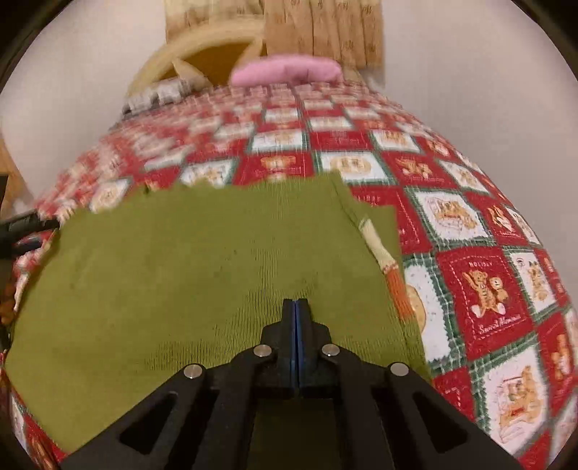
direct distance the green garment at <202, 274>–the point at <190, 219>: 2.7 inches
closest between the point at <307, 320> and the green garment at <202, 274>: the point at <307, 320>
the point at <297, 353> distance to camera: 3.1 inches
